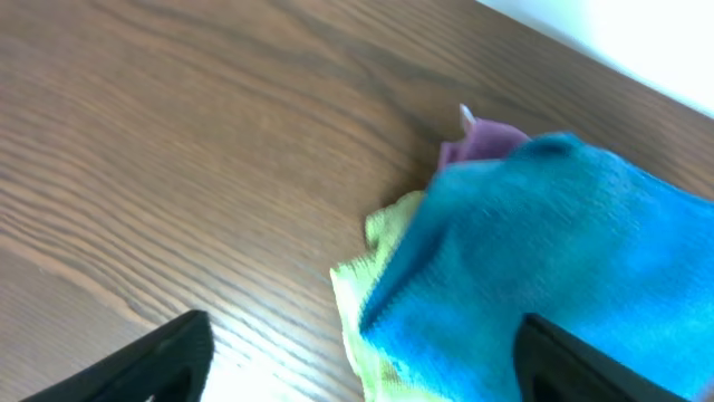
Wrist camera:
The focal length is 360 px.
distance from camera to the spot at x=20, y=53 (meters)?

Maybe 0.289 meters.

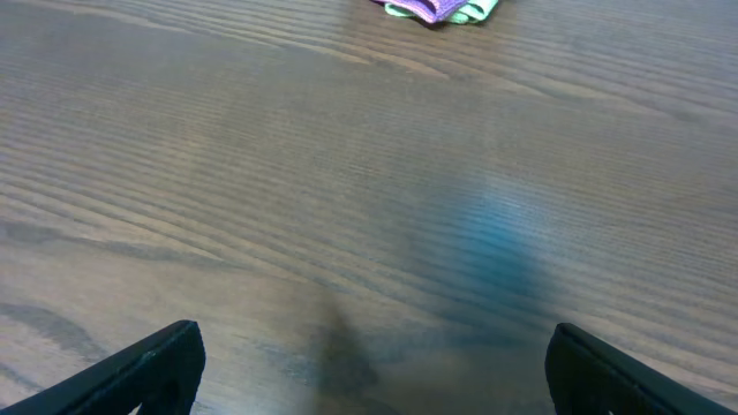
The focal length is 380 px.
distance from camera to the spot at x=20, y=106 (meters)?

Maybe 0.266 meters.

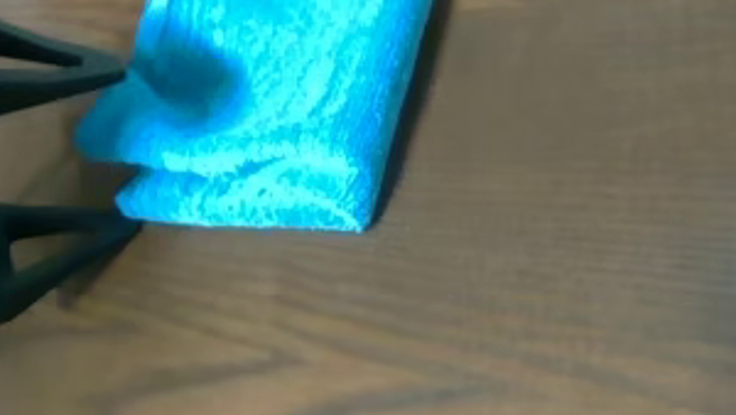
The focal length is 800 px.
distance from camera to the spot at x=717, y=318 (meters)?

Maybe 0.253 meters.

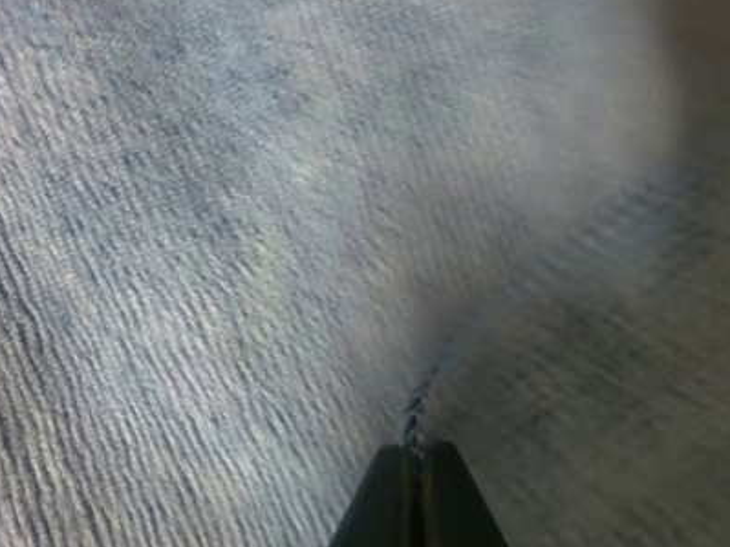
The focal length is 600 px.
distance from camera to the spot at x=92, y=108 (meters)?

Maybe 0.103 meters.

